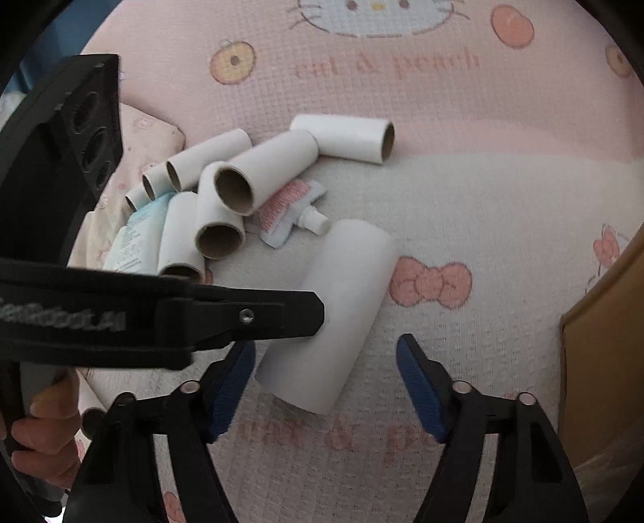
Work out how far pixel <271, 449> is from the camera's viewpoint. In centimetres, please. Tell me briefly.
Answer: 11.6 centimetres, roughly.
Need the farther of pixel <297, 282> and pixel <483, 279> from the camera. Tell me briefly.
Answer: pixel <297, 282>
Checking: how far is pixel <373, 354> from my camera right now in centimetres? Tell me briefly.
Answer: Close to 13.4 centimetres.
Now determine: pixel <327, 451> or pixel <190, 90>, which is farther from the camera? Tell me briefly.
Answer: Pixel <190, 90> lies farther out.
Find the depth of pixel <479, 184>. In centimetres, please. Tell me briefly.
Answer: The camera is 17.5 centimetres from pixel <479, 184>.
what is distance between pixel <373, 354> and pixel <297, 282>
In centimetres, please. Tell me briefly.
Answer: About 7.4 centimetres apart.
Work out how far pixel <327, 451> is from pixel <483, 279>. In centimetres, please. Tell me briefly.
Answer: Estimated: 14.0 centimetres.
